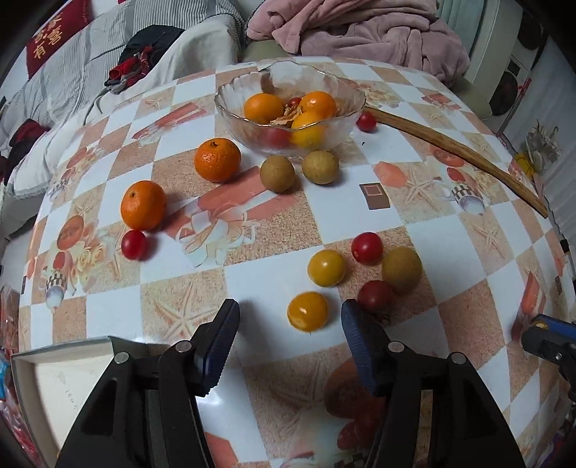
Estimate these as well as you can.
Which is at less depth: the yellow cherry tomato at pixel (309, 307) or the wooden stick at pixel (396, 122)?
yellow cherry tomato
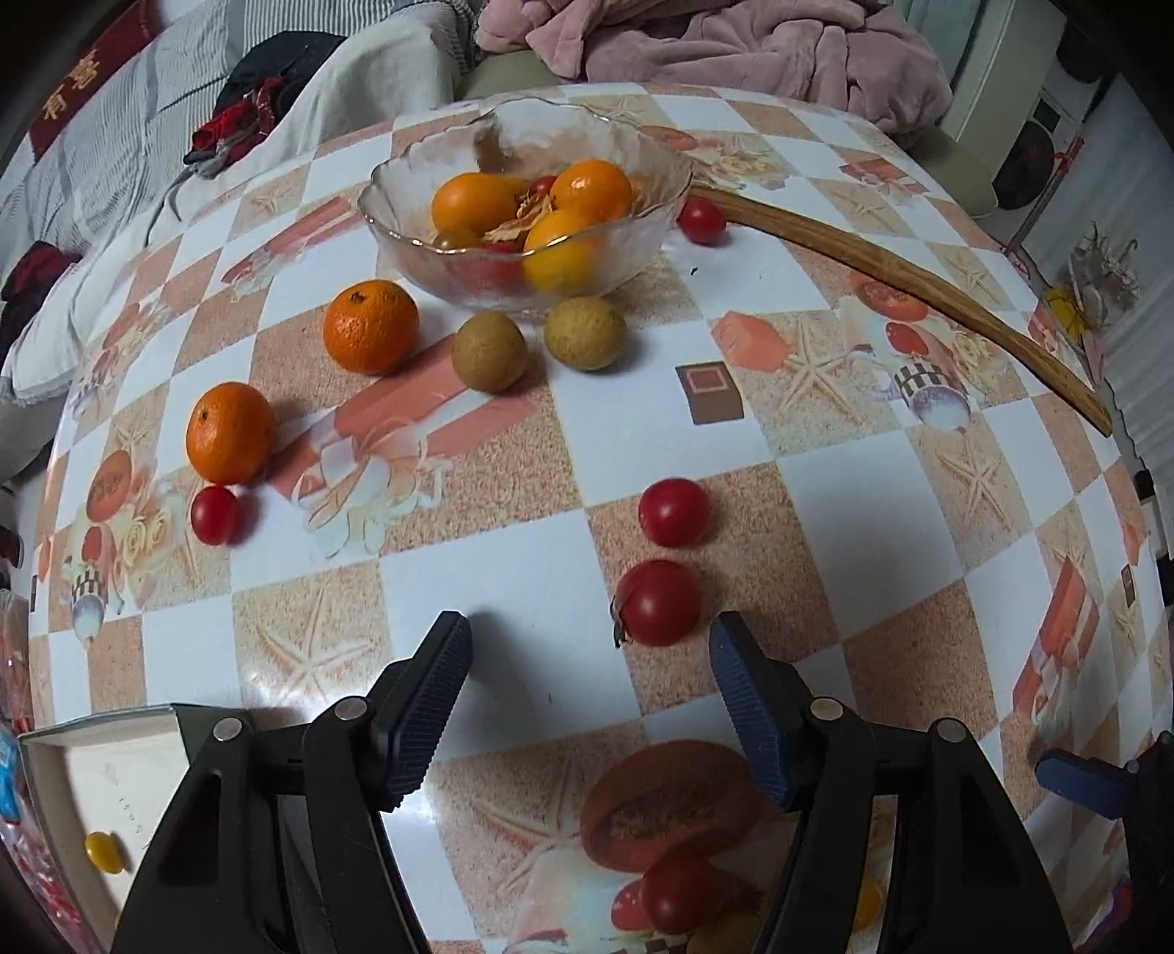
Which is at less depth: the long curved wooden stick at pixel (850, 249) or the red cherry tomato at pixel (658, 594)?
red cherry tomato
